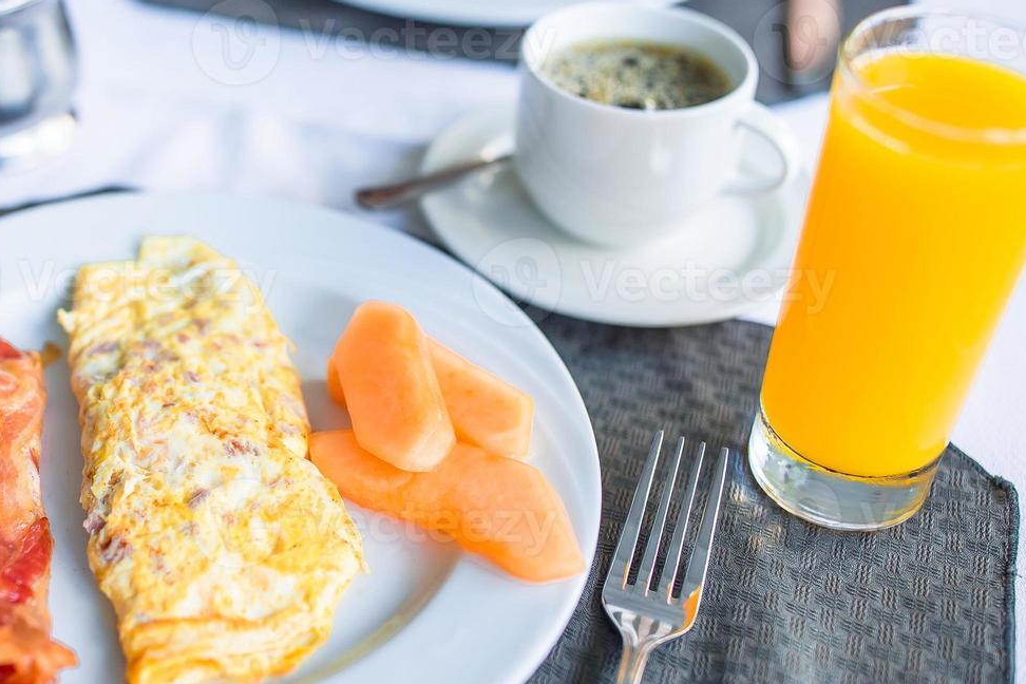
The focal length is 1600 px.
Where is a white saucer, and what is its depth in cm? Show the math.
Position in the image: (596, 273)
Edges: (423, 205), (786, 280)
Size in pixels = √((786 - 423)² + (280 - 205)²) = 371 px
Real size ≈ 14.2 cm
Distance from the camera = focal length × real size / size in pixels = 1600 × 14.2 / 371 = 61.2 cm
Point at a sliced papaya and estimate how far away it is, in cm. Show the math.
Position in the image: (461, 502)
Edges: (309, 447), (583, 555)
Size in pixels = √((583 - 309)² + (555 - 447)²) = 295 px
Real size ≈ 9.1 cm
Distance from the camera = focal length × real size / size in pixels = 1600 × 9.1 / 295 = 49.4 cm
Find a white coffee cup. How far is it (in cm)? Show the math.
Position in the image: (639, 145)
Edges: (517, 129), (791, 135)
Size in pixels = √((791 - 517)² + (135 - 129)²) = 274 px
Real size ≈ 10.2 cm
Distance from the camera = focal length × real size / size in pixels = 1600 × 10.2 / 274 = 59.6 cm
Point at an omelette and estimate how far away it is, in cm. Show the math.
Position in the image: (197, 475)
Edges: (151, 238), (244, 680)
Size in pixels = √((244 - 151)² + (680 - 238)²) = 452 px
Real size ≈ 14.3 cm
Distance from the camera = focal length × real size / size in pixels = 1600 × 14.3 / 452 = 50.6 cm
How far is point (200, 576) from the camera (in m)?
0.477
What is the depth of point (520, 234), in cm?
62.7
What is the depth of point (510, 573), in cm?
47.9
